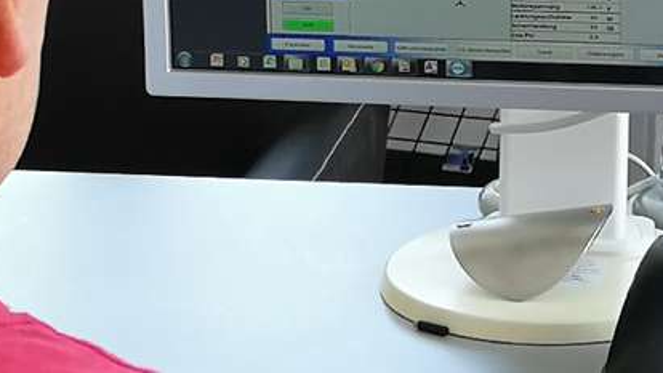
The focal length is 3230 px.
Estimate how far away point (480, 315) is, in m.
2.13
